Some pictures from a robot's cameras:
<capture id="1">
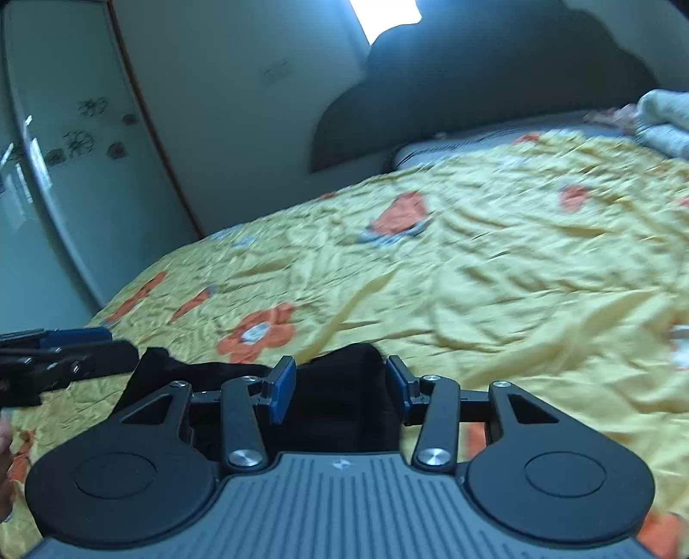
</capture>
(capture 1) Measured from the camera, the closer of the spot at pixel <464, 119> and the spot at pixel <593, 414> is the spot at pixel <593, 414>.
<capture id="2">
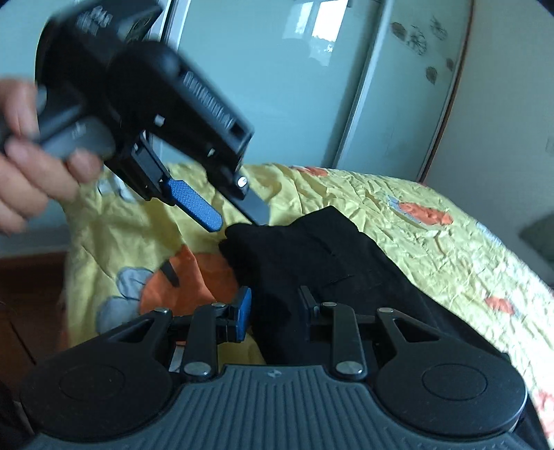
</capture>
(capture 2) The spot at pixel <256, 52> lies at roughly 0.642 m from the camera.
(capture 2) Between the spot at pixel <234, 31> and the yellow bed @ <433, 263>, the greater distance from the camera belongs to the spot at pixel <234, 31>.
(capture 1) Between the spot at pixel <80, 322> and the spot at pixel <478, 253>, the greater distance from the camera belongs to the spot at pixel <80, 322>.
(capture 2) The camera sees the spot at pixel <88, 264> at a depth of 0.209 m.
